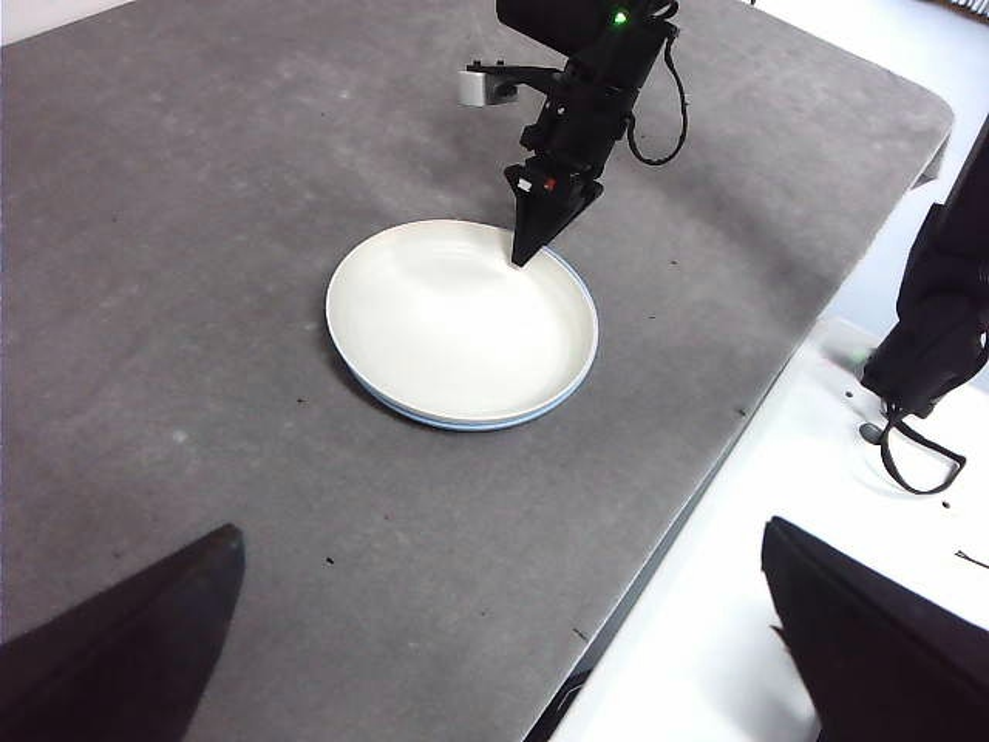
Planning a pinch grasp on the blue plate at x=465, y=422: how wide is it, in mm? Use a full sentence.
For the blue plate at x=465, y=422, the width is 203 mm.
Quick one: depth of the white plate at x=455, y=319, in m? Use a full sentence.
The camera sees the white plate at x=455, y=319 at a depth of 0.548 m.
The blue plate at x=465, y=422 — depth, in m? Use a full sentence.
The camera is separated from the blue plate at x=465, y=422 by 0.488 m.
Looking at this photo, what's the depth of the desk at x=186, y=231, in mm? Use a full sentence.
The desk at x=186, y=231 sits 580 mm from the camera.
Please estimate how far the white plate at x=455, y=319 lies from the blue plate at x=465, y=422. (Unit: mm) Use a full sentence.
The direct distance between the white plate at x=455, y=319 and the blue plate at x=465, y=422 works out to 98 mm.
